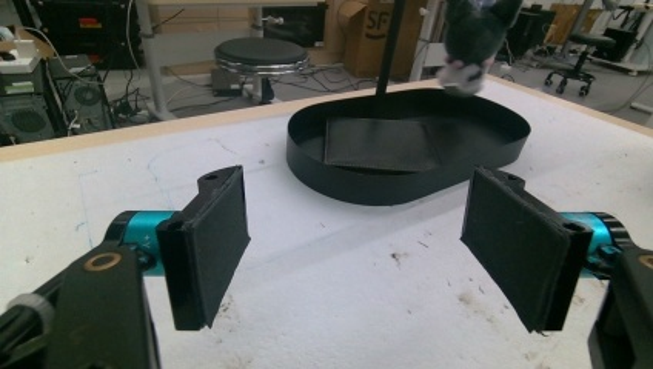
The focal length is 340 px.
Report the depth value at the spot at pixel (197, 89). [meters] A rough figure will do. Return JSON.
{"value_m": 2.12}

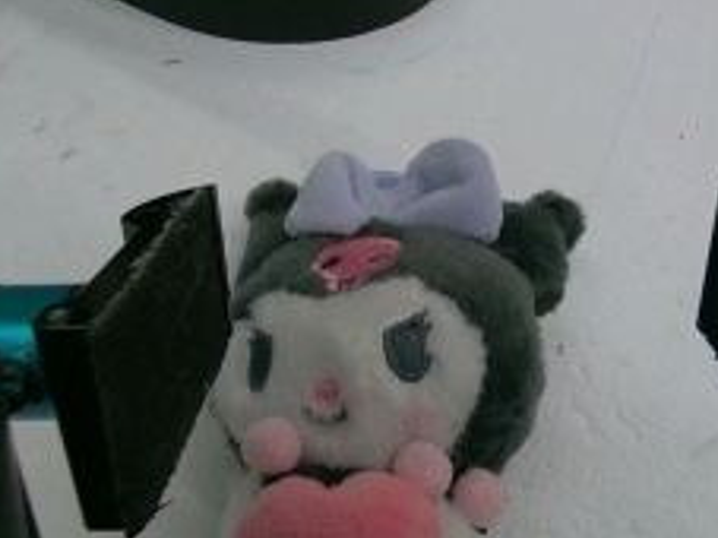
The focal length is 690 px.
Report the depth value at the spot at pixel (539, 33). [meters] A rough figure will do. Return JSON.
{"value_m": 0.26}

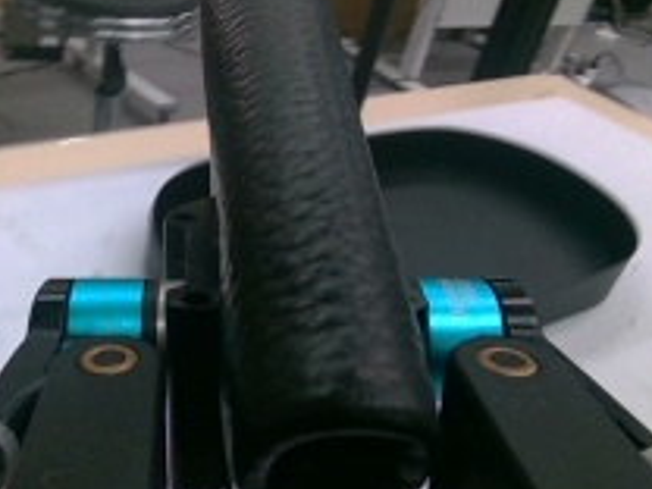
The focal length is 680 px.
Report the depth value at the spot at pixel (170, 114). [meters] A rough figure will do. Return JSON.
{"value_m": 1.80}

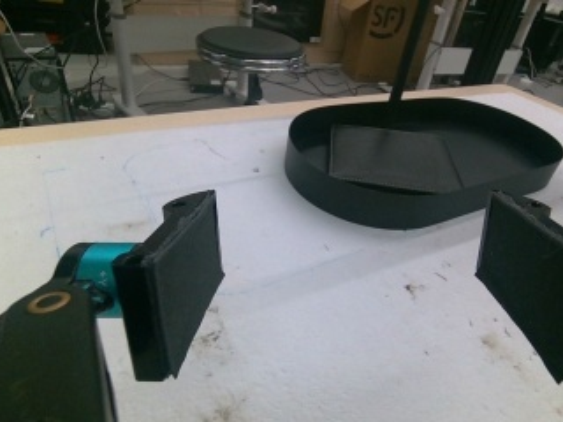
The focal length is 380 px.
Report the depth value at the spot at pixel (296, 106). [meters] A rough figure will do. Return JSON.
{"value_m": 0.44}

